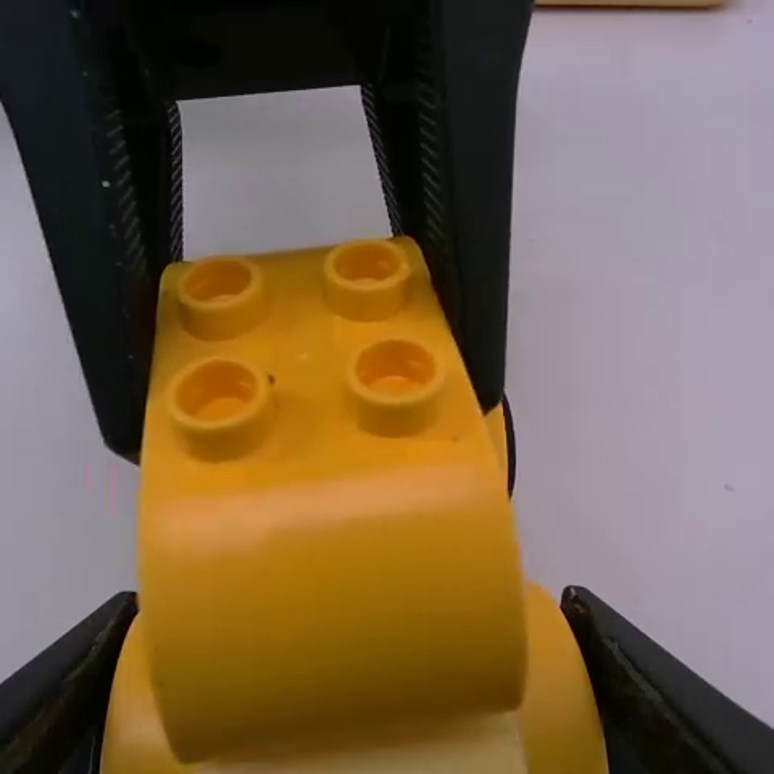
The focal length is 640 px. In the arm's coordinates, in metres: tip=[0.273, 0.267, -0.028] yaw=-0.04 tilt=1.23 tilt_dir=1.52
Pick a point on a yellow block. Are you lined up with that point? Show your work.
Yellow block: pixel (328, 563)
Spot straight below the gripper: (354, 626)
Gap right in the picture ≈ -0.003 m
Gap up in the picture ≈ -0.013 m (as if seen from straight overhead; perspective puts the point's pixel above the landing spot)
Picture right, in the arm's axes = (cos(yaw), sin(yaw)) = (cos(-0.04), sin(-0.04)) = (0.999, -0.040)
Picture up, in the arm's axes = (-sin(yaw), cos(yaw)) = (0.040, 0.999)
Move = gap right × picture right + gap up × picture up = -0.003 × (0.999, -0.040) + (-0.013) × (0.040, 0.999) = (-0.004, -0.013) m
New position = tip + move = (0.273, 0.267) + (-0.004, -0.013) = (0.269, 0.254) m
Length of the move = √((-0.004)² + (-0.013)²) = 0.014 m
Lined up (within 0.02 m)? 0.014 < 0.02, so yes
